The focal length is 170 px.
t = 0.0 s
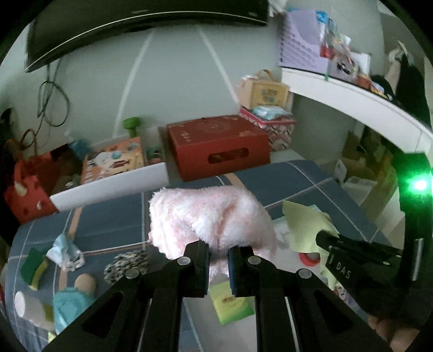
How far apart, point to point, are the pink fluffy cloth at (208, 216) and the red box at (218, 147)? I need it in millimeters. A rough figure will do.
442
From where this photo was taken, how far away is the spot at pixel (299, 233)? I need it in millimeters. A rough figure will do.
201
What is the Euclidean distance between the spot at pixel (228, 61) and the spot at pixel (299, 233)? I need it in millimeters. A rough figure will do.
693
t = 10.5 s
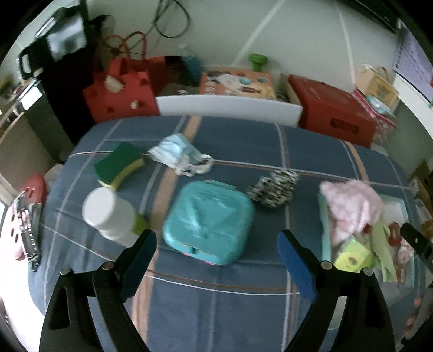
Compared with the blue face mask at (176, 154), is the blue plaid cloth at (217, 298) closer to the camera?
yep
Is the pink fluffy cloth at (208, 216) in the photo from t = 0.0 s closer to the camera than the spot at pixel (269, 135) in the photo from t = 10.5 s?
yep
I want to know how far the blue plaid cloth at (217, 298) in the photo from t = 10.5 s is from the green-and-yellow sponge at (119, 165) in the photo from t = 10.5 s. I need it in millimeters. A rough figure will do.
269
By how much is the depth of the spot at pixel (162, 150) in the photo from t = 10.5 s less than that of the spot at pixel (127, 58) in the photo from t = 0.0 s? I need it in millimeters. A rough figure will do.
128
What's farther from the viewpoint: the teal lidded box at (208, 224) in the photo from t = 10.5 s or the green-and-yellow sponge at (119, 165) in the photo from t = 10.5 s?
green-and-yellow sponge
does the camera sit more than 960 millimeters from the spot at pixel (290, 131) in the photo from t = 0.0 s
nope
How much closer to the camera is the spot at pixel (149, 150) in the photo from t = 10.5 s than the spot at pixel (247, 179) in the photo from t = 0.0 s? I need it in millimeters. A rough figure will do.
133
